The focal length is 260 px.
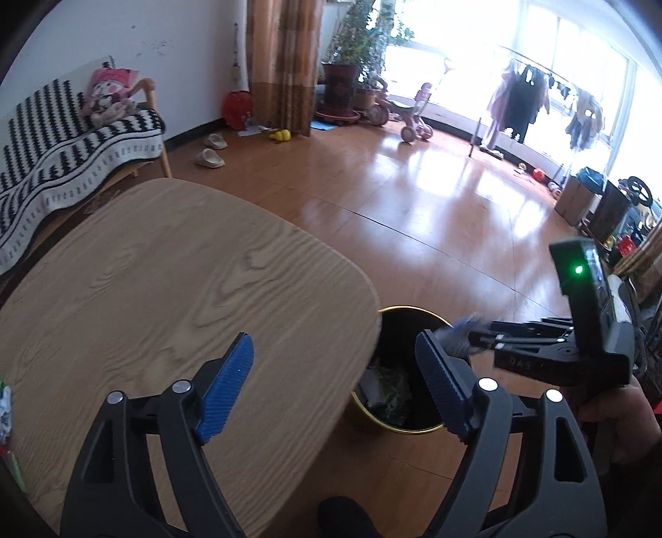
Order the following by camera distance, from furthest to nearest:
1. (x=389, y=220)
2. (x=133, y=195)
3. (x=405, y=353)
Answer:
(x=389, y=220), (x=405, y=353), (x=133, y=195)

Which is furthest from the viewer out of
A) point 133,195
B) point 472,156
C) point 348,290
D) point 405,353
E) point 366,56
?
point 472,156

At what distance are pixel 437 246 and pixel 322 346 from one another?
95.2 centimetres

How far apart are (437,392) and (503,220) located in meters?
1.63

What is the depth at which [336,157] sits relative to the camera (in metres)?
1.54

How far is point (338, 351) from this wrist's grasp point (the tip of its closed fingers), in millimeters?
90

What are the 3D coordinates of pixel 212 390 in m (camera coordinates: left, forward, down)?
(0.038, 0.067, 0.038)

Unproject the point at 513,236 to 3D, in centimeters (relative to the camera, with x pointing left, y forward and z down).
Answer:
(-105.4, 119.2, -19.2)

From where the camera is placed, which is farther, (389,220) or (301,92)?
(301,92)

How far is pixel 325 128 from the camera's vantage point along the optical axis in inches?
77.38

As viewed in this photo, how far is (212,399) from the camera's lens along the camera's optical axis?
0.215 ft

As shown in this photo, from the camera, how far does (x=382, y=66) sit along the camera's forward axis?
1.94 meters

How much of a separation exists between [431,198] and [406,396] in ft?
3.65

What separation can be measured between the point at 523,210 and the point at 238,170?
1979mm

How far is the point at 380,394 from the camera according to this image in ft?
1.72

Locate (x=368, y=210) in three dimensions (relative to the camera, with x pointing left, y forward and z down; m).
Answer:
(-0.170, 1.154, -0.275)

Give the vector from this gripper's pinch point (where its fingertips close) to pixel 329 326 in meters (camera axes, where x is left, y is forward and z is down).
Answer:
(0.001, 0.099, 0.018)

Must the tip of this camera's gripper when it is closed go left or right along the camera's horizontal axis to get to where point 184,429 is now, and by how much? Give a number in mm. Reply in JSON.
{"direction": "left", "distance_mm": 38}

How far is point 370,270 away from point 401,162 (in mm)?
1102

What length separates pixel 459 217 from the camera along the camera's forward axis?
1223 millimetres

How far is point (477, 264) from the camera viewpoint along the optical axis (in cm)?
98.1

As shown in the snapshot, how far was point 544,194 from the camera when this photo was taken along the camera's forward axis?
74.49 inches

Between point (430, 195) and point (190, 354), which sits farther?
point (430, 195)

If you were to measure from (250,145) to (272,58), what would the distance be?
0.74 meters

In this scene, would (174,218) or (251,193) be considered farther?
(251,193)

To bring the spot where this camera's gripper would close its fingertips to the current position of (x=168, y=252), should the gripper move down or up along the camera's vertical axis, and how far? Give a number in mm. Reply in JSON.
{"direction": "up", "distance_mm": 55}

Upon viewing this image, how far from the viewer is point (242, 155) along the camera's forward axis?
147.0 cm
